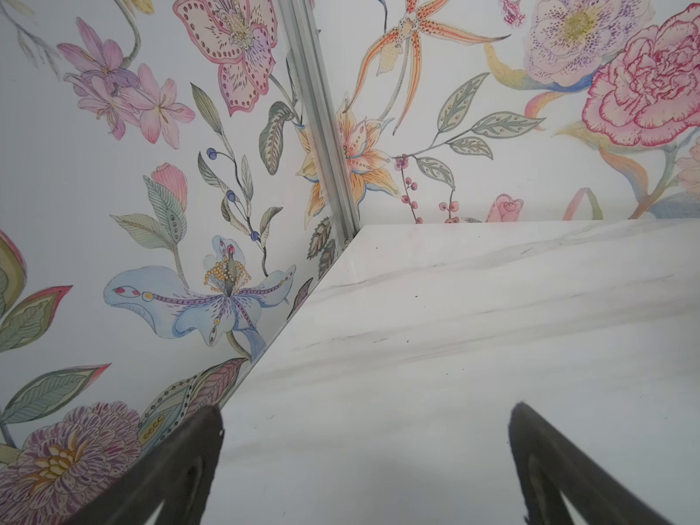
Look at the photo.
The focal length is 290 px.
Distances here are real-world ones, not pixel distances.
The distance of point 525,174 from point 297,325 is about 0.38 m.
Relative to the camera, point 571,93 sits at a depth of 0.35 m.
Of point 297,325 and point 670,394, the one with the larger depth is point 297,325.
Given point 693,484 and point 118,59, the farther one from the lens is point 118,59.
The distance from point 571,93 to point 670,394 is 0.33 m.
In this image, the depth of point 274,417 is roughly 0.26 m.
A string stretched from point 118,59 to point 693,484 would measure 0.49 m.
